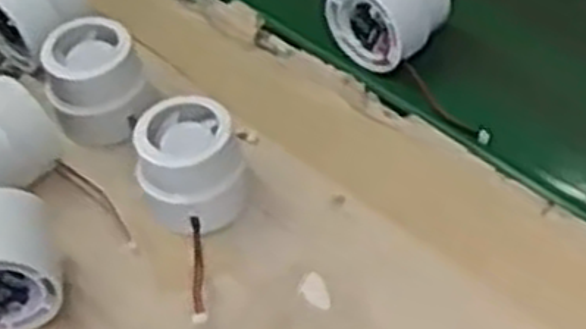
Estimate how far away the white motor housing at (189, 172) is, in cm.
56.4
